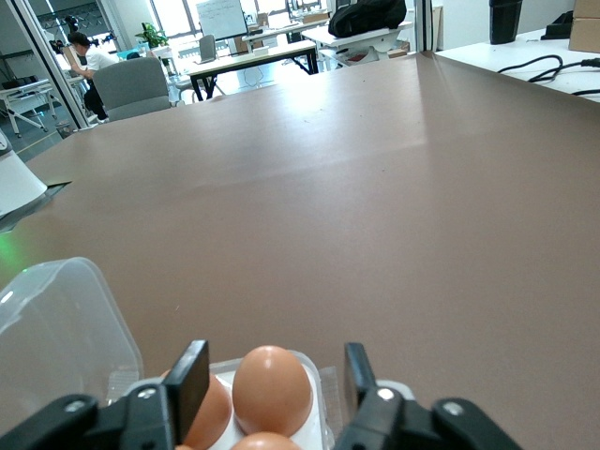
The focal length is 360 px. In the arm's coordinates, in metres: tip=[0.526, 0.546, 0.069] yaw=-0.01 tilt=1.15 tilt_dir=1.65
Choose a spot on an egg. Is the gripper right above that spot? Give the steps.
Egg: pixel (272, 390)
Going straight down, the gripper lands at: (287, 383)
Offset right in the picture ≈ -0.008 m
Offset up in the picture ≈ -0.003 m
Picture right, in the arm's axes = (cos(yaw), sin(yaw)) = (cos(-0.01), sin(-0.01)) = (1.000, -0.010)
Picture up, in the arm's axes = (-sin(yaw), cos(yaw)) = (0.010, 1.000)
Move = offset right × picture right + offset up × picture up = -0.008 × (1.000, -0.010) + (-0.003) × (0.010, 1.000) = (-0.008, -0.003) m
Goal = tip + move = (0.526, 0.546) + (-0.008, -0.003) = (0.518, 0.543) m
Length of the move = √((-0.008)² + (-0.003)²) = 0.009 m
Lined up (within 0.02 m)? 0.009 < 0.02, so yes
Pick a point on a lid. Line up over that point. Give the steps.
Lid: pixel (56, 318)
Going straight down, the gripper lands at: (287, 383)
Offset right in the picture ≈ -0.089 m
Offset up in the picture ≈ 0.004 m
Picture right, in the arm's axes = (cos(yaw), sin(yaw)) = (cos(-0.01), sin(-0.01)) = (1.000, -0.010)
Picture up, in the arm's axes = (-sin(yaw), cos(yaw)) = (0.010, 1.000)
Move = offset right × picture right + offset up × picture up = -0.089 × (1.000, -0.010) + 0.004 × (0.010, 1.000) = (-0.089, 0.005) m
Goal = tip + move = (0.526, 0.546) + (-0.089, 0.005) = (0.437, 0.551) m
Length of the move = √((-0.089)² + 0.005²) = 0.089 m
Already lined up (within 0.02 m)? 0.089 ≥ 0.02, so no
